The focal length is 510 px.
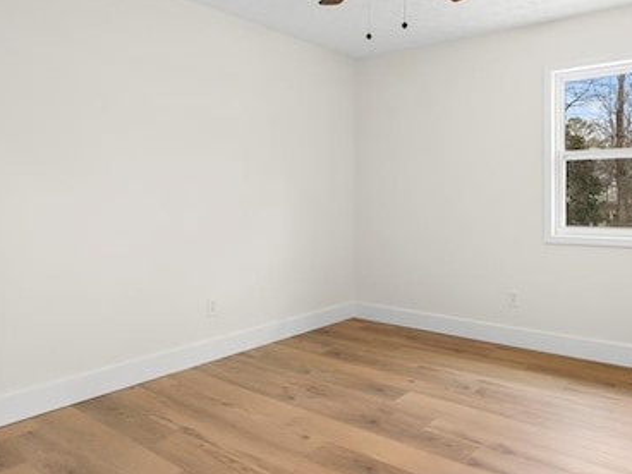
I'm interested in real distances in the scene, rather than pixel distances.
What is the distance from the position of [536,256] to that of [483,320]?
0.72 m

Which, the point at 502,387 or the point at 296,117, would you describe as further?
the point at 296,117

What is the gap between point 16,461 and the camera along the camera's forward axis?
2600 millimetres

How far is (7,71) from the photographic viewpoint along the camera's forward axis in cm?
290

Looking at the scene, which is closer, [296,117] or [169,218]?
[169,218]

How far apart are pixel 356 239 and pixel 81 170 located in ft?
8.72

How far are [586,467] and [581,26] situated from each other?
298 cm

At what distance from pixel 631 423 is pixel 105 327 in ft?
10.2

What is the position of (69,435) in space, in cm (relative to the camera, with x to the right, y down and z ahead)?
(-123, 99, 283)

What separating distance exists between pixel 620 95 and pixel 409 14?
1.71 m

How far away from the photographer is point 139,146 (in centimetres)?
345

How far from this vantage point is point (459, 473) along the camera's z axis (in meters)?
2.26

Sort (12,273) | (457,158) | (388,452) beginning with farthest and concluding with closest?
(457,158), (12,273), (388,452)

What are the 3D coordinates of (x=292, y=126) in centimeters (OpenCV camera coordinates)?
(-19, -98, 445)

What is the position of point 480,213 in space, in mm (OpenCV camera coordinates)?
(1403, -200, 4158)

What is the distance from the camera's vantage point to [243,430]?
2784 mm

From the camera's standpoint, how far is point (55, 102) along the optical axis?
10.1 feet

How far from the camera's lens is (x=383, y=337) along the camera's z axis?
173 inches

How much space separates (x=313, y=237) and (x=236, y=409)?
77.8 inches

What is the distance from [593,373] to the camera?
3346mm

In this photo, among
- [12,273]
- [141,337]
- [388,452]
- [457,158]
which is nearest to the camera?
[388,452]

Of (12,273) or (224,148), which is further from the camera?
(224,148)

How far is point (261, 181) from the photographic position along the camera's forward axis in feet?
13.9
